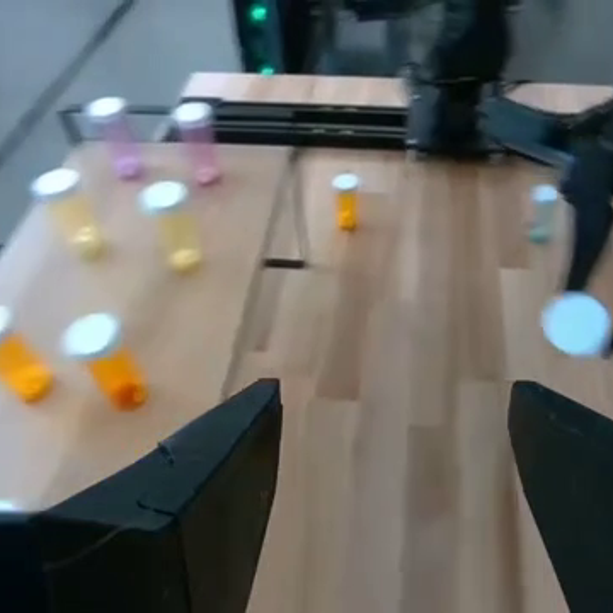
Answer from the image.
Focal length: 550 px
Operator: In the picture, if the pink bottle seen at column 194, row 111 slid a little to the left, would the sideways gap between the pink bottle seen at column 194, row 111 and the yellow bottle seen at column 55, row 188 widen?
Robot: No
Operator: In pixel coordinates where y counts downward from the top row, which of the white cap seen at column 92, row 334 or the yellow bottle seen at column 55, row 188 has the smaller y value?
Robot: The yellow bottle
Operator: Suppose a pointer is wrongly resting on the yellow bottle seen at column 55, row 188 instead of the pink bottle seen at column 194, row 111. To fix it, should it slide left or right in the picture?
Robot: Right
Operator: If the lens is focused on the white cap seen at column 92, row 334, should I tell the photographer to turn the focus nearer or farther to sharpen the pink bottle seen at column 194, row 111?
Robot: Farther
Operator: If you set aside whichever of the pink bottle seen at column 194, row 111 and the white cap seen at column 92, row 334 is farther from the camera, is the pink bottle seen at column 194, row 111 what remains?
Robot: No
